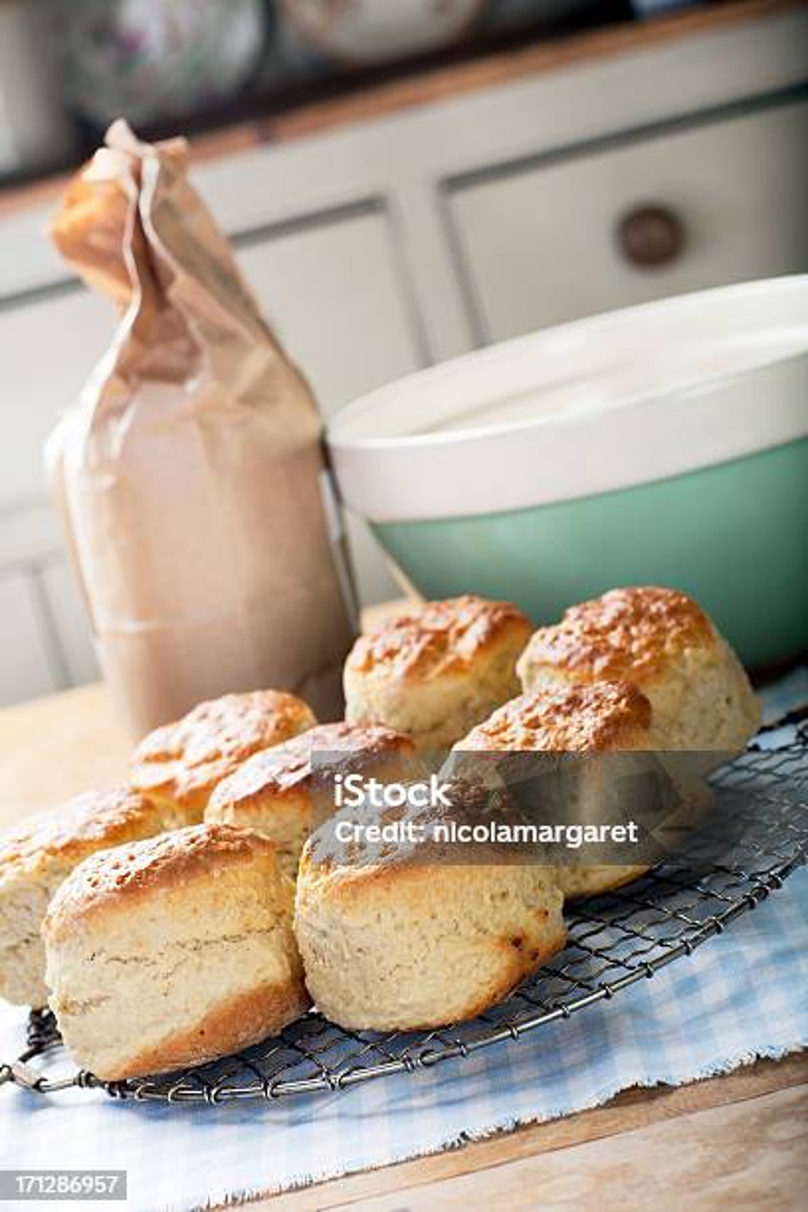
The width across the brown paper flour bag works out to 0.095 m.
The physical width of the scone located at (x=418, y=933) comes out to 0.069 m.
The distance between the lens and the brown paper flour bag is 0.861 m.
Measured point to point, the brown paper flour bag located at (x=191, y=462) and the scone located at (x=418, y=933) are 0.278 m apart.
